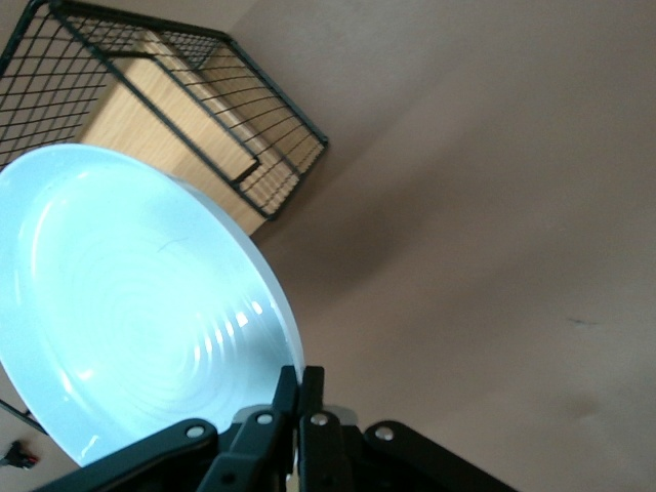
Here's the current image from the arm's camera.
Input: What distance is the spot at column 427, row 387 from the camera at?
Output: 57.5 cm
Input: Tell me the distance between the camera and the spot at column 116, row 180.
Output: 16.7 cm
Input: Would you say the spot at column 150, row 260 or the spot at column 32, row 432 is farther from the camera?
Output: The spot at column 32, row 432
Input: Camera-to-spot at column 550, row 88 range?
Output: 39.6 cm
